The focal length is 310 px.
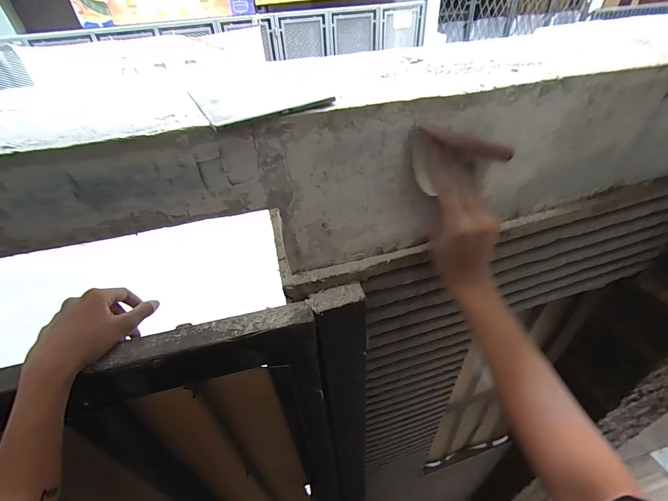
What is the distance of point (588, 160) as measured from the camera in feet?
1.244

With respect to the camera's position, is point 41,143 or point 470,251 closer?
point 41,143

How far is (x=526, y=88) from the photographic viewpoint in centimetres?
29.2

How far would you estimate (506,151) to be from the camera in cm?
29.0

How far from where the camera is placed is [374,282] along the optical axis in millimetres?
382

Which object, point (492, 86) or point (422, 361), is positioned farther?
point (422, 361)

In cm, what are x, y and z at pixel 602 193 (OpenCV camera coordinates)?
(36.5, -7.8, 42.9)

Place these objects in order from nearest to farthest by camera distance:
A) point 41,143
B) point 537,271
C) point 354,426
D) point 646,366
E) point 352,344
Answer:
point 41,143
point 352,344
point 537,271
point 354,426
point 646,366

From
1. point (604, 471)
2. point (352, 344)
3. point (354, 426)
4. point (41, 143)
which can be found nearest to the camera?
point (41, 143)

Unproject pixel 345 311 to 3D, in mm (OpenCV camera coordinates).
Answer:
(13, 67, 347)

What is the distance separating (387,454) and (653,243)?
69.0 cm

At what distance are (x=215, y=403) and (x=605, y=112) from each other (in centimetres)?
59.9

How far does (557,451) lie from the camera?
0.274 metres

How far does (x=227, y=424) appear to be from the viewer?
1.610 ft

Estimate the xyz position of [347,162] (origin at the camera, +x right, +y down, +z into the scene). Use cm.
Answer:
(1.2, -8.0, 28.5)

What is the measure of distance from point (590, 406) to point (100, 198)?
3.388 ft

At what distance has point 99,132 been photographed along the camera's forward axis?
0.233 metres

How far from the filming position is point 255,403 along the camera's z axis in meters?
0.507

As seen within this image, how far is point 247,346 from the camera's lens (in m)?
0.322

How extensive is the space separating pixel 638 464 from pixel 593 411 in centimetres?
162.9

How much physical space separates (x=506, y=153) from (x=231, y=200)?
0.253 meters

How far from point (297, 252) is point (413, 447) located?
722 mm

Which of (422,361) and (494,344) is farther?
(422,361)
